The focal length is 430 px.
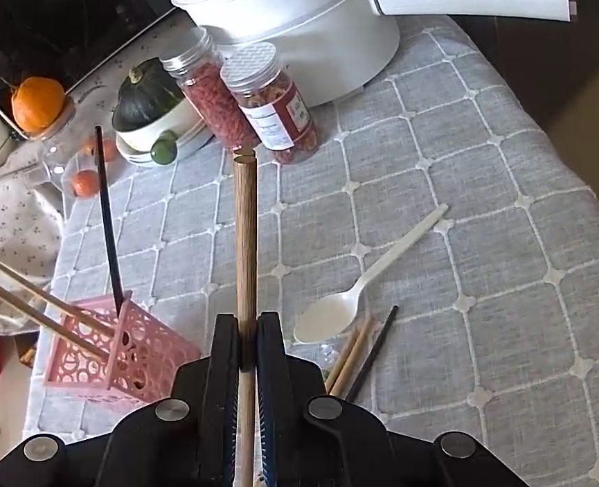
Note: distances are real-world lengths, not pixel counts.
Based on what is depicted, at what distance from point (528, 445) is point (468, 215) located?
18.2 centimetres

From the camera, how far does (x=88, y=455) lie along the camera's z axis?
0.064 metres

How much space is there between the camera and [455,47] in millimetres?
429

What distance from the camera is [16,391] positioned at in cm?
86.0

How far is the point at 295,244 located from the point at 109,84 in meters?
0.435

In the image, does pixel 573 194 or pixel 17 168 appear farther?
pixel 17 168

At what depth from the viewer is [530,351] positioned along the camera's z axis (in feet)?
0.813

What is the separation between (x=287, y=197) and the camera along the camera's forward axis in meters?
0.417

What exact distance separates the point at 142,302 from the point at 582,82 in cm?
85.0

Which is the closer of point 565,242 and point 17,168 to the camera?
point 565,242

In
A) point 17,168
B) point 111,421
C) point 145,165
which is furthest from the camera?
point 17,168

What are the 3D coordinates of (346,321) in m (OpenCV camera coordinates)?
(0.035, 0.057, 0.312)

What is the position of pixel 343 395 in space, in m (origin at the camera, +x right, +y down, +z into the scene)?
(0.033, 0.106, 0.286)

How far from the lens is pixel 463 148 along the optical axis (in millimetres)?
356

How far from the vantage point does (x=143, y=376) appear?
285mm

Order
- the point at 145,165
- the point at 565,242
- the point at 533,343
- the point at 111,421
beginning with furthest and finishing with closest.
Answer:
1. the point at 145,165
2. the point at 111,421
3. the point at 565,242
4. the point at 533,343

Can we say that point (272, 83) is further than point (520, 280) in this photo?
Yes

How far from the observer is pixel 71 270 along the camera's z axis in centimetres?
49.2

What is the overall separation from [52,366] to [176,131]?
0.305 m

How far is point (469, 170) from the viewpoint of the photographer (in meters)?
0.345

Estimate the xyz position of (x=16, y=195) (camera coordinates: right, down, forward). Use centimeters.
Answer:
(-47.0, -7.5, 59.8)

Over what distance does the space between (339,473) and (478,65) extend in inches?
17.57

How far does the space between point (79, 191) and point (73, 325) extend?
32.2 centimetres
